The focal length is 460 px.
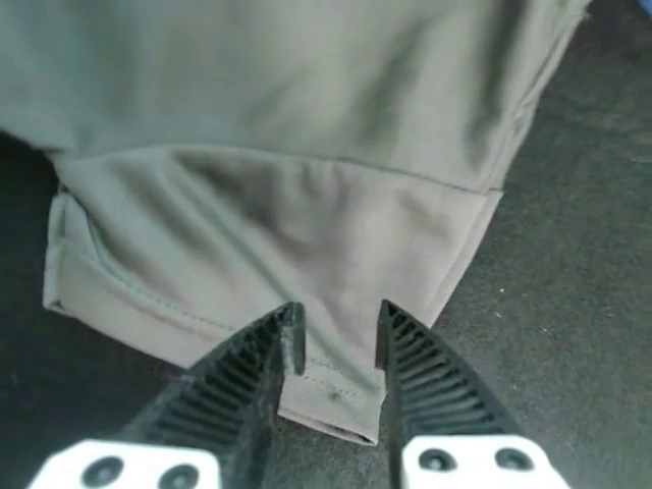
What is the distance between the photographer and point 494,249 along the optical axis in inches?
7.08

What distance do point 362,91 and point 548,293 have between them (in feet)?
0.355

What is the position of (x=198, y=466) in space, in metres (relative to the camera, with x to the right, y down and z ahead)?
(-0.022, 0.035, 0.072)

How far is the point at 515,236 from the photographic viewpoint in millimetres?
180

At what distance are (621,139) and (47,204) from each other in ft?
0.703

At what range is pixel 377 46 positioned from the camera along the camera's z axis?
0.542 feet

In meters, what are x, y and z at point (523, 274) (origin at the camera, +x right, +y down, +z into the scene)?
(0.073, 0.012, 0.183)

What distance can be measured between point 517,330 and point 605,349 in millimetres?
40

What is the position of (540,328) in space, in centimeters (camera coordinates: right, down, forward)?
(8.1, 3.4, 18.7)

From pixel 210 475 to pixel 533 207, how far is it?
15.3 cm

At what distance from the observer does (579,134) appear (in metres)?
0.177

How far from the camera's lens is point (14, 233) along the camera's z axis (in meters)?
0.161

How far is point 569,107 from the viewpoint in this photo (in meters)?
0.175

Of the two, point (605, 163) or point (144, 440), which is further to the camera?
point (605, 163)

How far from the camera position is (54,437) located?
6.69 inches

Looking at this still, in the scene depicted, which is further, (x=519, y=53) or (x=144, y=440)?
(x=519, y=53)

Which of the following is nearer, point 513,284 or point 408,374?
point 408,374

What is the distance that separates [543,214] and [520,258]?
19 millimetres

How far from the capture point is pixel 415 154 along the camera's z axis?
6.64 inches

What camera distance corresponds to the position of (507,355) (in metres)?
0.186

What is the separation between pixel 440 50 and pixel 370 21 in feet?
0.089
